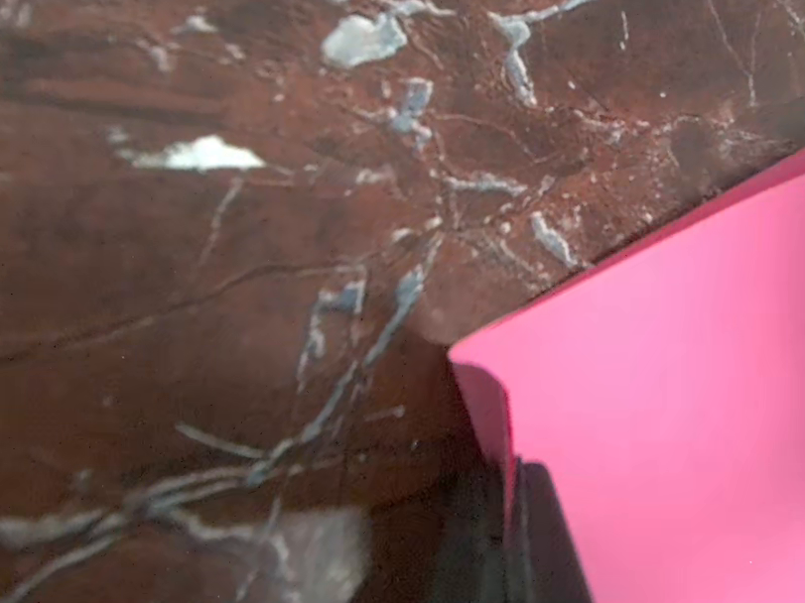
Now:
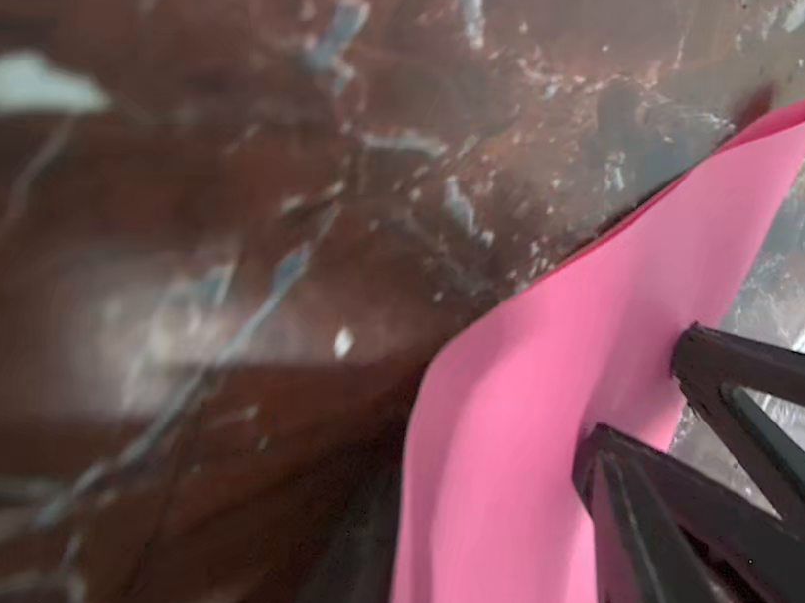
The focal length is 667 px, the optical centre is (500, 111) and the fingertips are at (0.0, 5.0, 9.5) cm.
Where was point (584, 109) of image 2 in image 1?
[657, 149]
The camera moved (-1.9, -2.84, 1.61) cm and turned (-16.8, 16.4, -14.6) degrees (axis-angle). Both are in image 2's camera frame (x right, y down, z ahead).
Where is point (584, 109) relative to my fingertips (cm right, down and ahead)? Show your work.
In image 1: (657, 149)
Lens distortion: small
Corrected for the turn = (657, 149) rotated by (16.8, -16.4, 14.6) degrees = (476, -33)
Shift in y = -33 − 109 = -142 px
Pixels from centre = -33 − 111 = -144 px
Depth = (focal length × move down − pixels from centre × move ahead) ÷ shift = (667 × (-2.84) − (-144) × 1.61) ÷ (-142) = (-1894.28 − (-231.84)) ÷ (-142) = -1662.44 ÷ (-142) = 11.7 cm
Right of the camera = (x − centre x) × depth ÷ focal length = (584 − 500) × 11.7 ÷ 667 = 1.5 cm
Down from the camera = (y − centre y) × depth ÷ focal length = (109 − 111) × 11.7 ÷ 667 = 0.0 cm
Offset = (right, down, depth) − fingertips = (1.5, 0.0, 11.7) − (0.0, 5.0, 9.5) = (1.5, -5.0, 2.2) cm
Between the fingers? no
